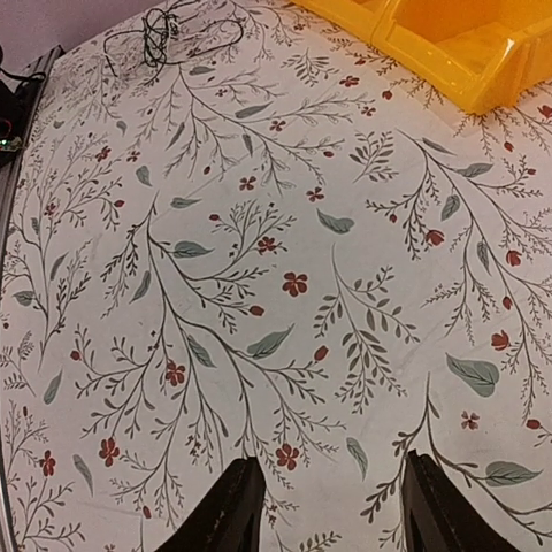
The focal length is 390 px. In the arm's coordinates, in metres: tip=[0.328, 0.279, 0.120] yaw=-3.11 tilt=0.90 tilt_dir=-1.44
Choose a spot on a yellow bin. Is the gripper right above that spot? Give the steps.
Yellow bin: pixel (482, 51)
Going straight down, the gripper lands at: (356, 461)
Offset right in the picture ~ 0.144 m
Offset up in the picture ~ 0.337 m
Picture right, in the arm's axes = (cos(yaw), sin(yaw)) = (cos(-3.11), sin(-3.11)) = (-1.000, -0.032)
Picture up, in the arm's axes = (-sin(yaw), cos(yaw)) = (0.032, -1.000)
Move = offset right * picture right + offset up * picture up = 0.144 * (-1.000, -0.032) + 0.337 * (0.032, -1.000) = (-0.133, -0.342) m
Goal = tip + move = (0.328, 0.279) + (-0.133, -0.342) = (0.195, -0.063) m
Length of the move = sqrt((-0.133)**2 + (-0.342)**2) = 0.367 m
Lined up (within 0.02 m)? 0.367 >= 0.02, so no
